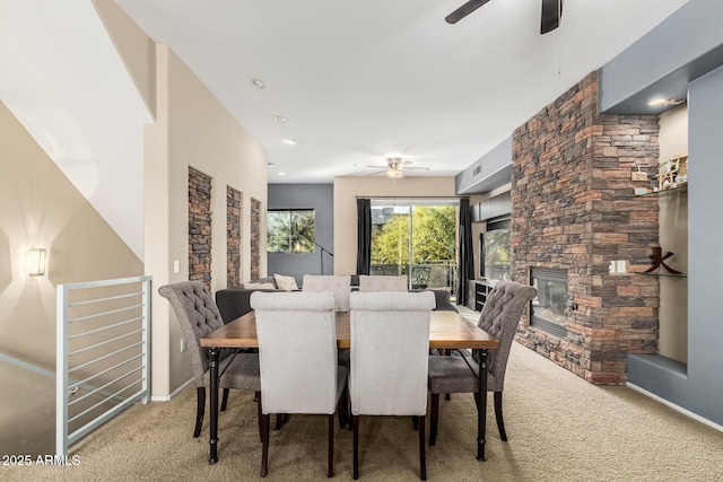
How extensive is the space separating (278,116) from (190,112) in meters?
1.29

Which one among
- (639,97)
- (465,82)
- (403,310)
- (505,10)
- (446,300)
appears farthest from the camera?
(446,300)

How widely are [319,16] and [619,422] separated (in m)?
3.54

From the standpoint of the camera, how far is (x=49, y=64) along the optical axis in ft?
8.52

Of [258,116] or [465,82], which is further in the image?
[258,116]

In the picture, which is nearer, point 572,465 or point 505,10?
point 572,465

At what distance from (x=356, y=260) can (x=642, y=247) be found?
5.45 m

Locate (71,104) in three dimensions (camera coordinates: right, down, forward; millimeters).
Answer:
(-2178, -1027, 2791)

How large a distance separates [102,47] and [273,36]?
1.15 m

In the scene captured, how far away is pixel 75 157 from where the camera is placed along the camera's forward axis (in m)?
3.16

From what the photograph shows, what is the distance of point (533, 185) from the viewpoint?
176 inches

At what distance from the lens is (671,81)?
9.02 ft

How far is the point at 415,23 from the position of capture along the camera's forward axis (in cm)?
266

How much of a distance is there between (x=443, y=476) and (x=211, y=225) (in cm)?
322

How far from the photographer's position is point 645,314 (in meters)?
3.33

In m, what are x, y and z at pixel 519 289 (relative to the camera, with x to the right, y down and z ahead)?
(1.03, 0.32, 2.42)

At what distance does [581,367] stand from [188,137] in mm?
4214

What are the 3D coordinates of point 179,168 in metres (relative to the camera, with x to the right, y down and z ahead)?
(-1.55, -0.61, 3.16)

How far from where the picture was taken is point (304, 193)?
28.7 feet

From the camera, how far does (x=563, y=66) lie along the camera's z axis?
129 inches

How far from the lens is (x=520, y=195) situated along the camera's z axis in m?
4.82

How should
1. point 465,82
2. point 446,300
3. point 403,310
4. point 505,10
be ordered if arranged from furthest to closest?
point 446,300 > point 465,82 > point 505,10 > point 403,310

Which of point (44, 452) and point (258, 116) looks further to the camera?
point (258, 116)
